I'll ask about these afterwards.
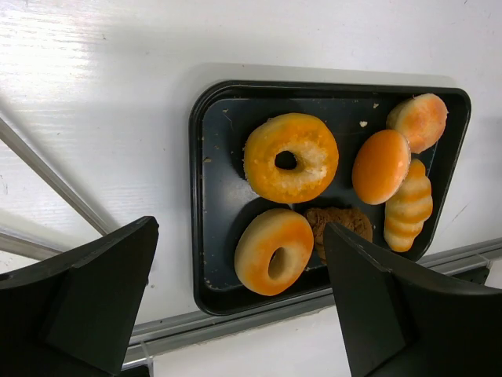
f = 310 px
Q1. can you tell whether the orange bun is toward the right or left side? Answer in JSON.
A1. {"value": "right"}

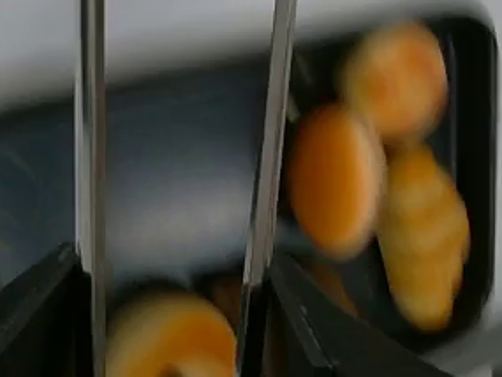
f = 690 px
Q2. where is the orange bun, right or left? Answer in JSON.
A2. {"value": "right"}

